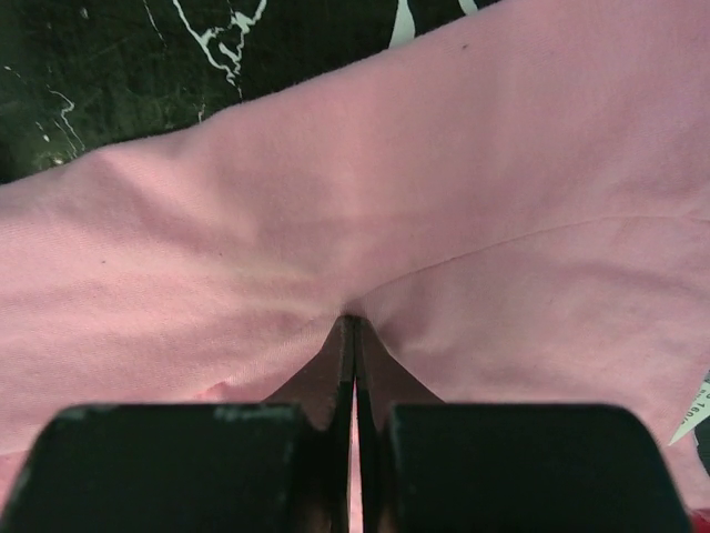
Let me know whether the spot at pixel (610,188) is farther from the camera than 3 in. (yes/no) yes
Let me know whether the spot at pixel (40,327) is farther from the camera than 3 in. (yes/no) yes
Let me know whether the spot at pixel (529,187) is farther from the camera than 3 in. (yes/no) yes
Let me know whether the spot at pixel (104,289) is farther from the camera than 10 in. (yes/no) no
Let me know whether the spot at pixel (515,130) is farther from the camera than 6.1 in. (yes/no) no
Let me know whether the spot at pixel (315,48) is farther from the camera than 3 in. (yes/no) yes
